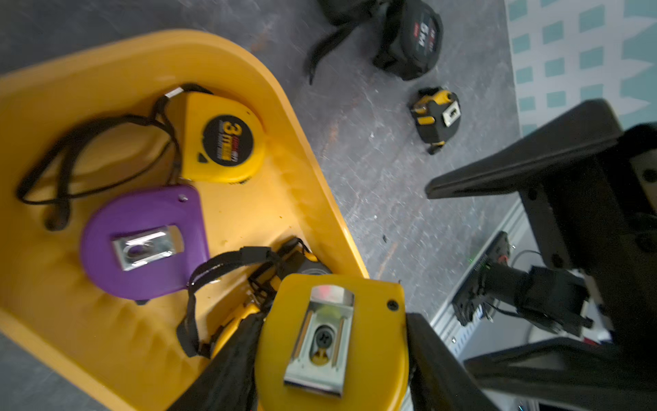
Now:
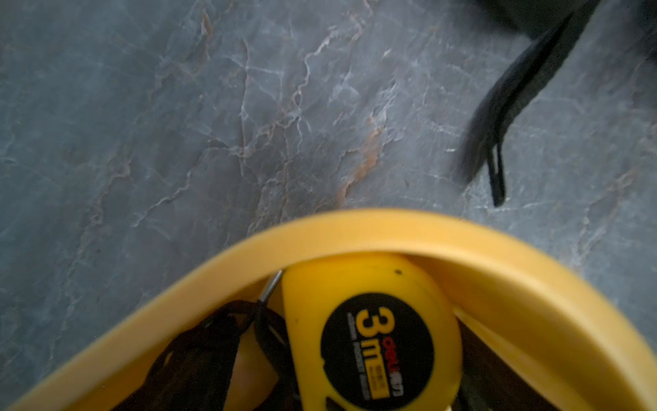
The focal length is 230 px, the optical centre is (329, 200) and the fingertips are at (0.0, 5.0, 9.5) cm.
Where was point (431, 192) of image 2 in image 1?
[286, 73]
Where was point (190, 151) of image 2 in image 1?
out of view
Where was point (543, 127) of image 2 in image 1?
[333, 66]
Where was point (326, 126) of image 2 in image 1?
[240, 16]
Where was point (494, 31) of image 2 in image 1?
[322, 17]
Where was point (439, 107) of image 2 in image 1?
[296, 36]
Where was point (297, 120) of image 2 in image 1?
[223, 3]
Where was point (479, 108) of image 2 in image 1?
[311, 46]
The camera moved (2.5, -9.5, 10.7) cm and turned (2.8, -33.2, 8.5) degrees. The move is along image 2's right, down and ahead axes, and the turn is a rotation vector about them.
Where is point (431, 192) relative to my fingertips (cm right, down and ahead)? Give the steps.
Same point in image 1: (286, 73)
Lens distortion: small, but non-square pixels can throw off triangulation
Depth by eye ≈ 9.6 cm
Right of the camera = (x - centre x) · depth / focal length = (431 - 329) · 9.6 / 230 = 4.3 cm
Down from the camera = (y - centre y) · depth / focal length = (192 - 200) · 9.6 / 230 = -0.3 cm
From the fingertips = (right, down, depth) - fingertips = (4.3, -0.3, 9.6) - (0.0, 5.0, 9.5) = (4.3, -5.3, 0.1) cm
Between the fingers? no
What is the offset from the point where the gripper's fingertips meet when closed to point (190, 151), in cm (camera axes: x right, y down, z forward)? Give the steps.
Same point in image 1: out of view, so can't triangulate
Depth by eye ≈ 9.8 cm
Right of the camera = (x - centre x) · depth / focal length = (190 - 329) · 9.8 / 230 = -5.9 cm
Down from the camera = (y - centre y) · depth / focal length = (151 - 200) · 9.8 / 230 = -2.1 cm
From the fingertips = (right, down, depth) - fingertips = (-5.9, -2.1, 9.8) - (0.0, 5.0, 9.5) = (-5.9, -7.1, 0.3) cm
Between the fingers? no
